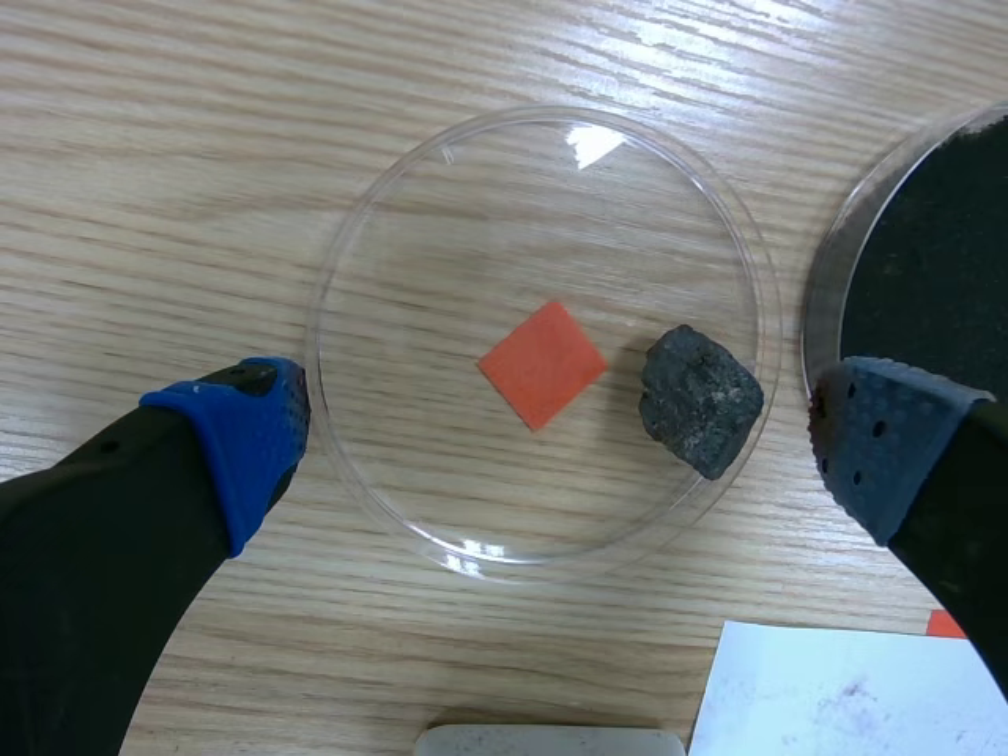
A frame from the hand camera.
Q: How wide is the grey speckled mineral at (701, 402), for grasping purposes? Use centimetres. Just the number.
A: 2.5
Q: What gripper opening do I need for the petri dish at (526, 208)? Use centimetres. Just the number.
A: 10.1
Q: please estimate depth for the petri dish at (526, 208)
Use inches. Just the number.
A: 4.8
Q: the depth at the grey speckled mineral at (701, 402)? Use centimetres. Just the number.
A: 12.4
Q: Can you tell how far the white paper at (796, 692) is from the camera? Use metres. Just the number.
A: 0.161
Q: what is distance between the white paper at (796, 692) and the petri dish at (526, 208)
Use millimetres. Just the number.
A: 141
